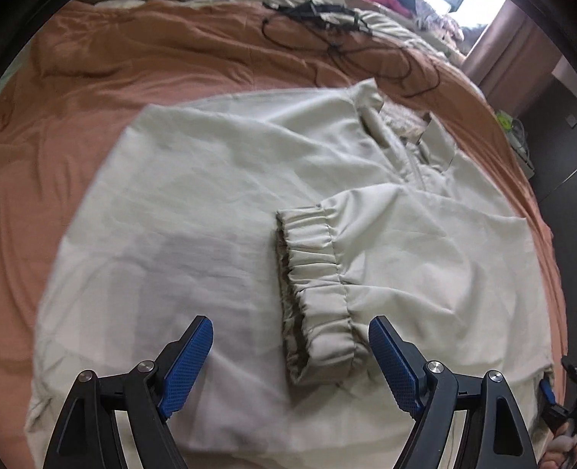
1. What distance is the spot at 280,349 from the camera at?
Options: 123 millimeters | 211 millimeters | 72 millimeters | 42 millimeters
123 millimeters
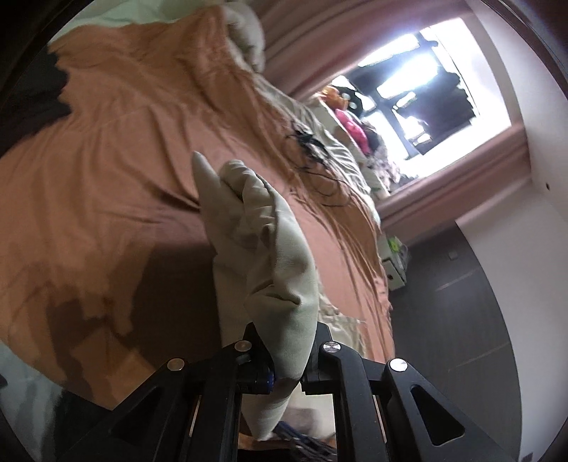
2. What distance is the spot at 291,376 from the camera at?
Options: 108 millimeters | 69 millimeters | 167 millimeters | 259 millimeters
69 millimeters
